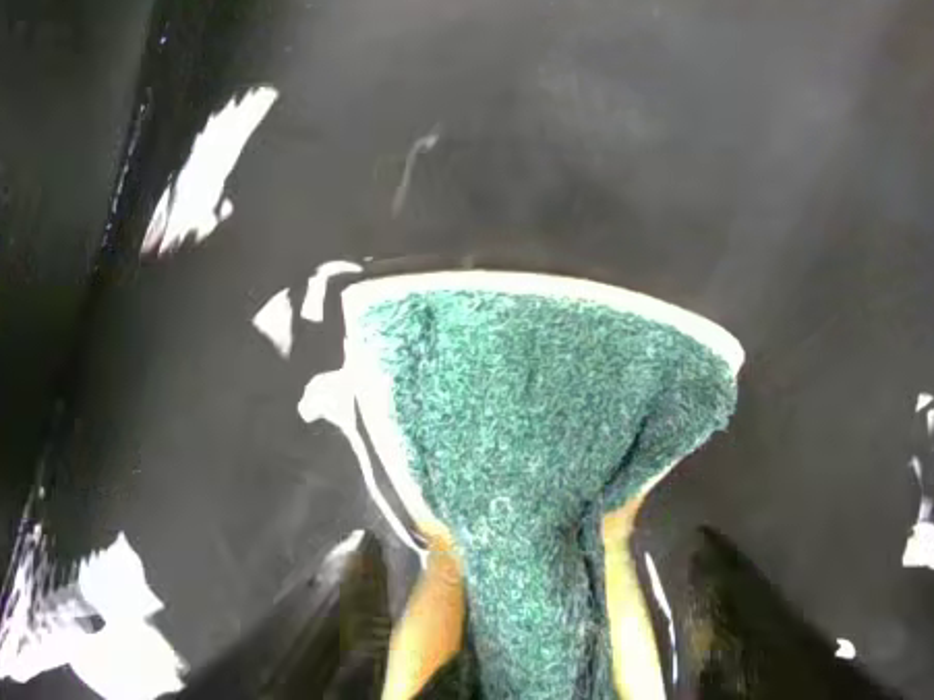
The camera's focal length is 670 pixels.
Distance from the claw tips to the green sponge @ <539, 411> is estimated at 24 millimetres.
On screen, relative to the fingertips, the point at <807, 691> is lower.
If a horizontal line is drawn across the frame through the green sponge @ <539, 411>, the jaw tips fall below it.
